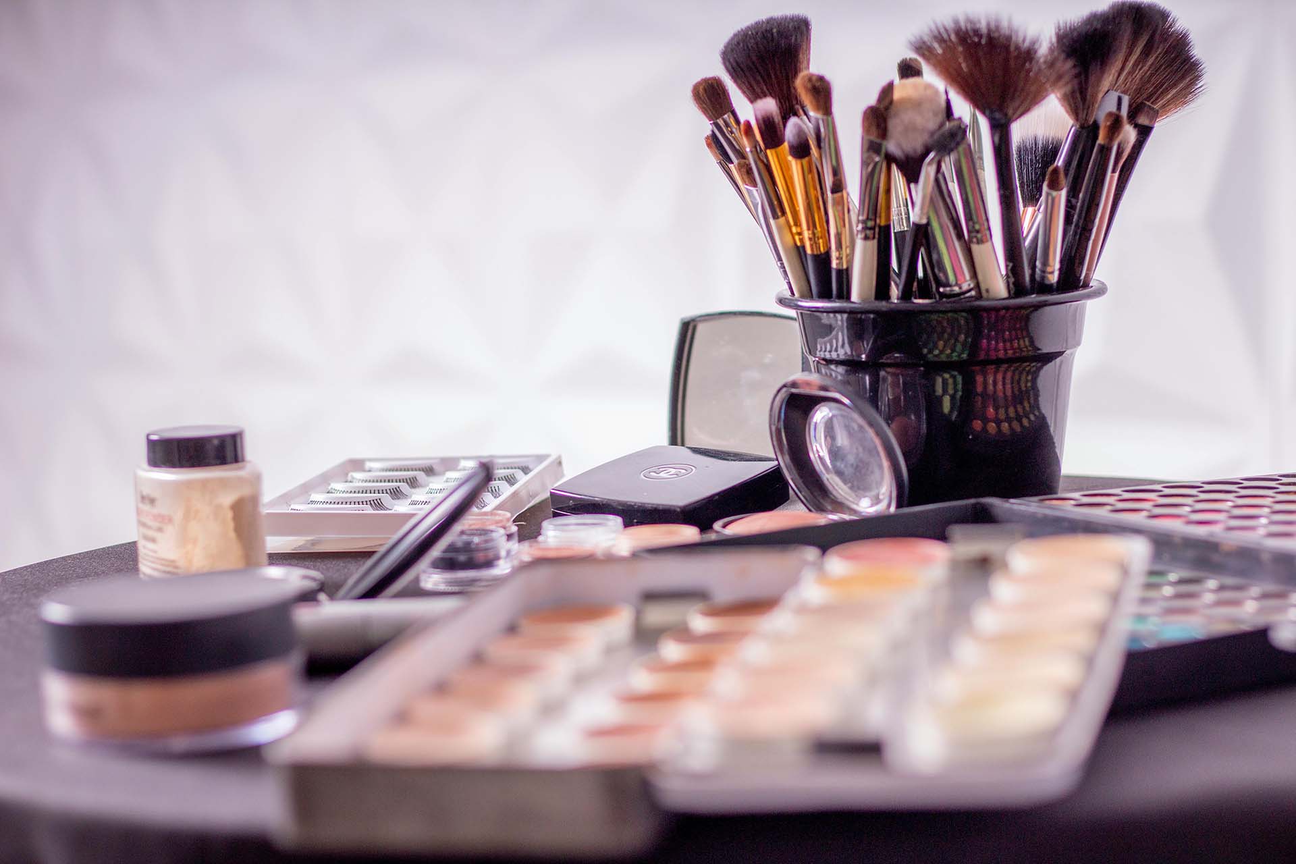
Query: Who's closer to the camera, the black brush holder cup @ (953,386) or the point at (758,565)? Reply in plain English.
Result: The point at (758,565) is closer.
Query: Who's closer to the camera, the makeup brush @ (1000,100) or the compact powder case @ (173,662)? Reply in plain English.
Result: The compact powder case is closer.
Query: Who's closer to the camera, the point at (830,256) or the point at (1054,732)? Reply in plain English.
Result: The point at (1054,732) is closer.
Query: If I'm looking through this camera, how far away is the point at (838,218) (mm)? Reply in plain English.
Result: I'd say 750 millimetres.
